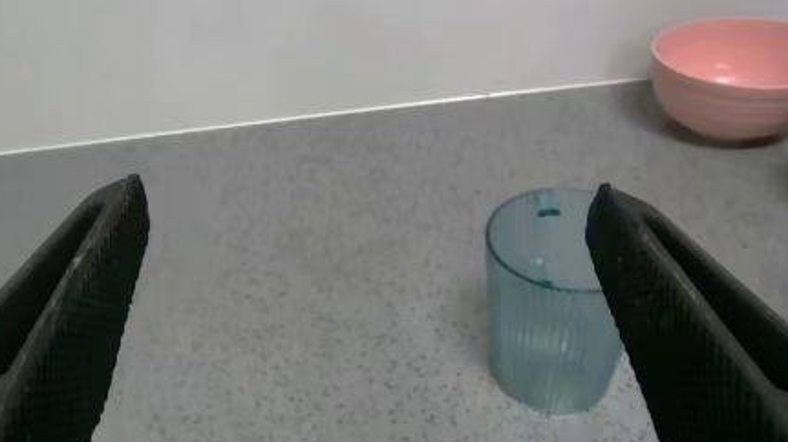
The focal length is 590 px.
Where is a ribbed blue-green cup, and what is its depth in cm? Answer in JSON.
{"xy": [554, 353], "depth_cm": 31.0}
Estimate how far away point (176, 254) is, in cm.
51.6
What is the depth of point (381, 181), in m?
0.558
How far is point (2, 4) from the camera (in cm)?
62.2
